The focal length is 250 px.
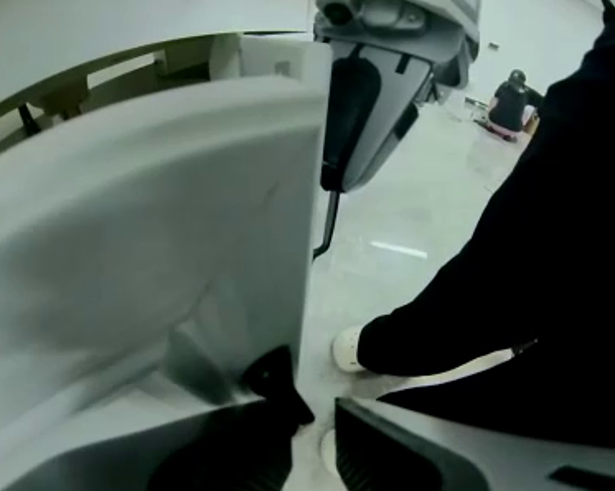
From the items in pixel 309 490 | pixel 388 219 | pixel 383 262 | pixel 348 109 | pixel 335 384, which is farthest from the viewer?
pixel 388 219

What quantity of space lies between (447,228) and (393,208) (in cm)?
26.8

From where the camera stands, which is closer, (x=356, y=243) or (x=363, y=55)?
(x=363, y=55)

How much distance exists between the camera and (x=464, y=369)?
61.4cm

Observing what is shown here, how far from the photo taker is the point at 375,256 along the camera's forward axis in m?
0.899

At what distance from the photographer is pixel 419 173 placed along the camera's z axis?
4.490 feet

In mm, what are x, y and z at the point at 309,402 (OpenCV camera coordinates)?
(1, 392, 546)

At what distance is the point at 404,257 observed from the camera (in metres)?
0.904

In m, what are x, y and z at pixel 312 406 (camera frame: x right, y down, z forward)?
(0.009, 0.398, 0.540)

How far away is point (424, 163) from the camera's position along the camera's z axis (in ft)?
4.828

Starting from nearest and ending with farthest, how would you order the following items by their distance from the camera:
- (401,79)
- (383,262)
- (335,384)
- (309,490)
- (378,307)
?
(401,79) → (309,490) → (335,384) → (378,307) → (383,262)

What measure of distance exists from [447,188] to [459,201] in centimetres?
12.0

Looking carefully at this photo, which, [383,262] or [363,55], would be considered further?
[383,262]

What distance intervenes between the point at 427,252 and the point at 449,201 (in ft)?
1.515

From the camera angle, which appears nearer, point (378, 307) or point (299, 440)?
point (299, 440)

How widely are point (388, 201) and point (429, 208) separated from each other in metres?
0.213

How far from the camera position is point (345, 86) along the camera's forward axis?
0.158 metres

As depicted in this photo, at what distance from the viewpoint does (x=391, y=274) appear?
84.6cm

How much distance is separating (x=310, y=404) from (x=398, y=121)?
2.039 ft

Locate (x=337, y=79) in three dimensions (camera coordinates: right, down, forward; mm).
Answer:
(19, -114, 157)

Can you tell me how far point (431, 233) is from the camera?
1017mm

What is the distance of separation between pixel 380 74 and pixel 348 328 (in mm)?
659

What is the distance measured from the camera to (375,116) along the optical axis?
148mm
